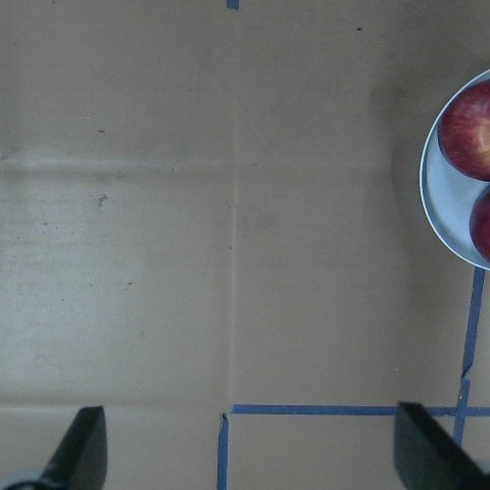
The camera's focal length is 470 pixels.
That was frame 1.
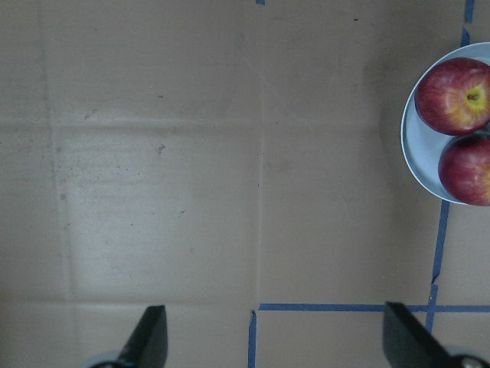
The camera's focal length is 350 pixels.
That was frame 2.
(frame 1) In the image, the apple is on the right.
